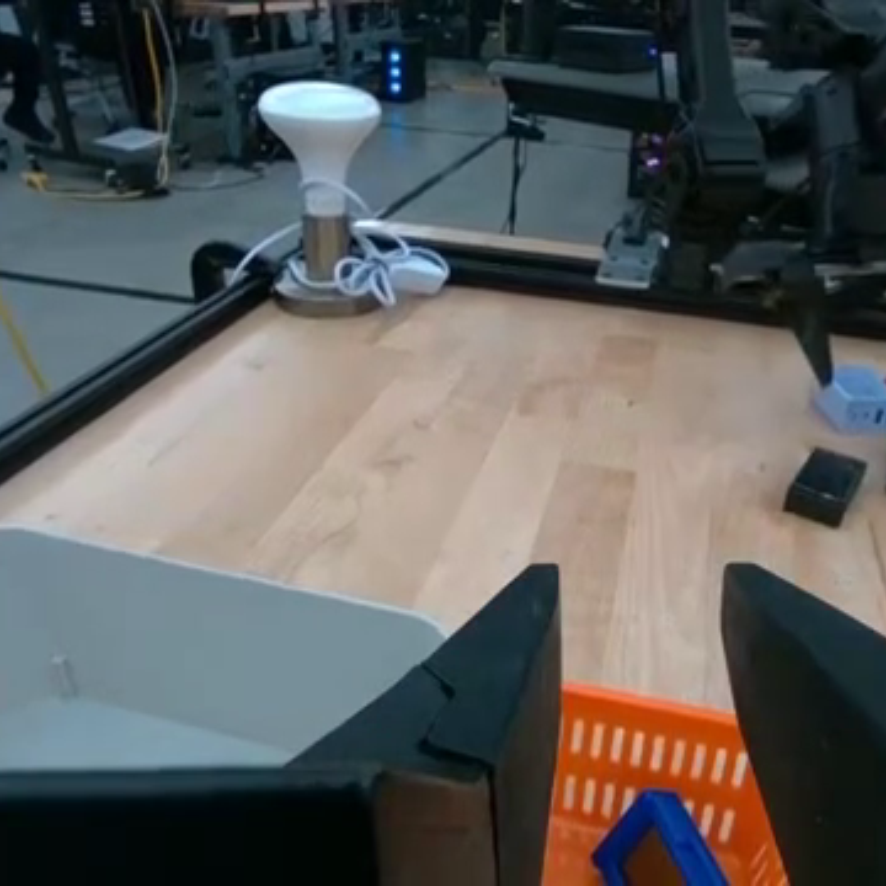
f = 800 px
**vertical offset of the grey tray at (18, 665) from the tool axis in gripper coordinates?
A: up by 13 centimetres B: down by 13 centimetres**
B

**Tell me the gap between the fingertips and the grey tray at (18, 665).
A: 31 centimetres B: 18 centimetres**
A

